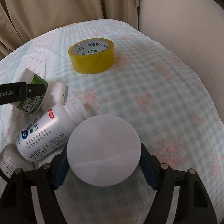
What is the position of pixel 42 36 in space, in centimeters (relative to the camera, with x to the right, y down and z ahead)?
(-41.0, -47.0, 40.8)

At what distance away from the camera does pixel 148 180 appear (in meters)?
0.071

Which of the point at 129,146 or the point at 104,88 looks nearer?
the point at 129,146

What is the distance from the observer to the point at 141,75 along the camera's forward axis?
0.190 metres

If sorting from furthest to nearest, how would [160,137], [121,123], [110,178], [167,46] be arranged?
[167,46], [160,137], [121,123], [110,178]

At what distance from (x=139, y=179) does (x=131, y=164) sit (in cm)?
5.0

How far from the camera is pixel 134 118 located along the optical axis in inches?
5.84

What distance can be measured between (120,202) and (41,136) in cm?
12.7

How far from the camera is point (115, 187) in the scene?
0.104 m

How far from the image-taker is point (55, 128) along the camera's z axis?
0.111 m

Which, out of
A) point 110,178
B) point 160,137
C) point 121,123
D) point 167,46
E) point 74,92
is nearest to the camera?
point 110,178

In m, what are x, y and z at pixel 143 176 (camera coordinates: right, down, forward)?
(0.040, 0.079, 0.109)

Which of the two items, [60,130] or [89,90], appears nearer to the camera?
[60,130]

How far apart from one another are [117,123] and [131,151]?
28mm

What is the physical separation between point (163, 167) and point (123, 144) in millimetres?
40

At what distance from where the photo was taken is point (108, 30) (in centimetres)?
34.4

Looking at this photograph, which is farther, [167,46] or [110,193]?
[167,46]

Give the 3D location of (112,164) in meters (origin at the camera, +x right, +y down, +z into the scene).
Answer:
(0.001, 0.044, 0.081)

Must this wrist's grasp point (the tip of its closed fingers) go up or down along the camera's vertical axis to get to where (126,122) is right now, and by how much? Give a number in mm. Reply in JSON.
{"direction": "up", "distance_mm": 33}

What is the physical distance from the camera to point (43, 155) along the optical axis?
113 mm

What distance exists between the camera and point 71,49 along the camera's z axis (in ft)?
0.631

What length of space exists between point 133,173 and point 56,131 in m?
0.107

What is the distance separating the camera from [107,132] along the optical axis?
93 mm

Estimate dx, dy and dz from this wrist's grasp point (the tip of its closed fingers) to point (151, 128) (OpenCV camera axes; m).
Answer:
(0.064, -0.020, 0.013)

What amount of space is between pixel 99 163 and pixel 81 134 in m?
0.031

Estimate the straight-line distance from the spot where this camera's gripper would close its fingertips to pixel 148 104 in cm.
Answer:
9.1

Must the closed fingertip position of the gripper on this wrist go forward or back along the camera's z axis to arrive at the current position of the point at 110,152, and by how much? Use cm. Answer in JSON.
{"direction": "back", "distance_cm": 4.2}
